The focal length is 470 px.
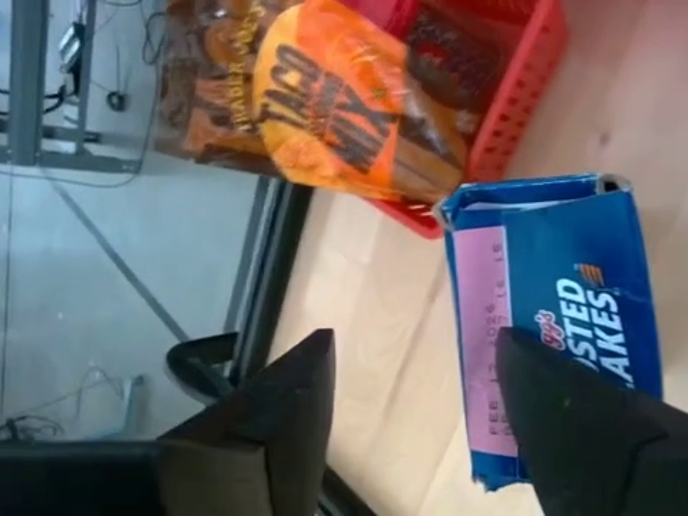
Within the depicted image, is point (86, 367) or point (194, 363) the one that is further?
point (86, 367)

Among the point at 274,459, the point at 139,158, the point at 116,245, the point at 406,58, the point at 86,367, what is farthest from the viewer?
the point at 86,367

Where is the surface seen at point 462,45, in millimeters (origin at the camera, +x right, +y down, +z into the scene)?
(47, -84, 181)

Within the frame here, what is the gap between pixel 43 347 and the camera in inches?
150.72

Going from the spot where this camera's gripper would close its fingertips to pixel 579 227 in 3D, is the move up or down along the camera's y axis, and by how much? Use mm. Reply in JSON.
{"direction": "up", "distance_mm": 27}

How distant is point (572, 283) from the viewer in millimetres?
97

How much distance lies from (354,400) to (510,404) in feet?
0.741

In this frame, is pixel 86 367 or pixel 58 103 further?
pixel 86 367

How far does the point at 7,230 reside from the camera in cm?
432.4

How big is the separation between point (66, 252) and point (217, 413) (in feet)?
12.394

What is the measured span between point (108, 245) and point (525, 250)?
306.1cm

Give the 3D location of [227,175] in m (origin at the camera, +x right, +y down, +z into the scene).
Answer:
(-0.470, -0.333, 1.913)

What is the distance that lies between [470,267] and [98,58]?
3210 millimetres

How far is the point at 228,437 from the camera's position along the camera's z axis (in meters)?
0.059

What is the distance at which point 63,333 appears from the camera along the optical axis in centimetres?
347.5

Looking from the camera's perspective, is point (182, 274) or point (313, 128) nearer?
point (313, 128)

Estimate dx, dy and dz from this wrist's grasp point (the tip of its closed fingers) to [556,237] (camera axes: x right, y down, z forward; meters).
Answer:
(0.030, -0.025, -0.009)

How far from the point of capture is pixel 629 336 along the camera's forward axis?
3.56 inches

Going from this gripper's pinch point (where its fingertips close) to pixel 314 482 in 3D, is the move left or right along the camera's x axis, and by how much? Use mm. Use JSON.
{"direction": "left", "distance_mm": 22}

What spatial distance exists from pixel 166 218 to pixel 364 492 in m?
2.190

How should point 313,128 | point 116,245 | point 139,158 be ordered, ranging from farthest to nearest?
point 116,245 > point 139,158 > point 313,128

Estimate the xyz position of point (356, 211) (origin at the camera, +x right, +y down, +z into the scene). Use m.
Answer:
(0.008, -0.030, 0.300)

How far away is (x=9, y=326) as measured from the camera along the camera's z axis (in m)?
4.523

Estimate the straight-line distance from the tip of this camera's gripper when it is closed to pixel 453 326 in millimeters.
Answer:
154

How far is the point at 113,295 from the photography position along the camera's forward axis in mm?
2802

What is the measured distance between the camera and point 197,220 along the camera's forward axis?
2.099 meters

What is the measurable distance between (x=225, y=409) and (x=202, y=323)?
216.1 centimetres
